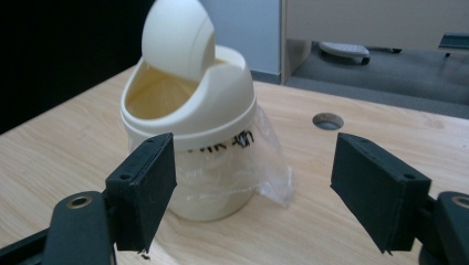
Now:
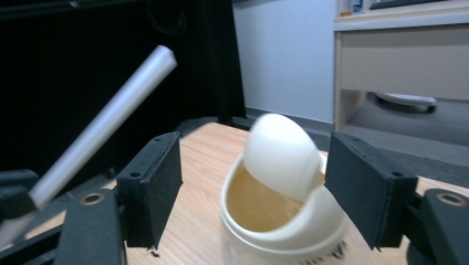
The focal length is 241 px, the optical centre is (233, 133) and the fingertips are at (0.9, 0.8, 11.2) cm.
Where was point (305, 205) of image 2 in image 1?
[200, 84]
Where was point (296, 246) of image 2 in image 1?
[194, 130]
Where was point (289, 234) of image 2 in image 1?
[183, 116]
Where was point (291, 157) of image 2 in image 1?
[181, 27]
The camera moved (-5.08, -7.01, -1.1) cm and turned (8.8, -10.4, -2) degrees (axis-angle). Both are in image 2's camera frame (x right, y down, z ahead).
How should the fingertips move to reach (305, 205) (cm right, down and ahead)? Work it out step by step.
In image 1: (200, 84)
Lens distortion: small
Corrected for the turn = (200, 84) rotated by (-8.8, 10.4, 2) degrees = (245, 122)
Disparity in y = 122 − 205 = -83 px
Pixels from centre = 122 − 133 = -11 px
Depth = (focal length × move down − pixels from centre × move ahead) ÷ disparity = (241 × (-7.01) − (-11) × (-1.1)) ÷ (-83) = (-1689.41 − 12.1) ÷ (-83) = -1701.51 ÷ (-83) = 20.5 cm
Right of the camera = (x − centre x) × depth ÷ focal length = (305 − 233) × 20.5 ÷ 241 = 6.1 cm
Down from the camera = (y − centre y) × depth ÷ focal length = (205 − 133) × 20.5 ÷ 241 = 6.1 cm
From the fingertips = (right, down, depth) − fingertips = (6.1, 6.1, 20.5) − (0.9, 0.8, 11.2) = (5.2, 5.3, 9.3) cm
Between the fingers? no
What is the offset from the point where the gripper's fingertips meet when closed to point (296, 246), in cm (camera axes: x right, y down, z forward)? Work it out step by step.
In image 1: (194, 130)
Lens distortion: small
Corrected for the turn = (194, 130) rotated by (-8.8, 10.4, 2) degrees = (237, 167)
Disparity in y = 167 − 246 = -79 px
Pixels from centre = 167 − 133 = 34 px
Depth = (focal length × move down − pixels from centre × move ahead) ÷ disparity = (241 × (-7.01) − 34 × (-1.1)) ÷ (-79) = (-1689.41 − (-37.4)) ÷ (-79) = -1652.01 ÷ (-79) = 20.9 cm
Right of the camera ≈ 5.6 cm
Down from the camera ≈ 10.0 cm
From the fingertips = (right, down, depth) − fingertips = (5.6, 10.0, 20.9) − (0.9, 0.8, 11.2) = (4.7, 9.2, 9.7) cm
Between the fingers? no
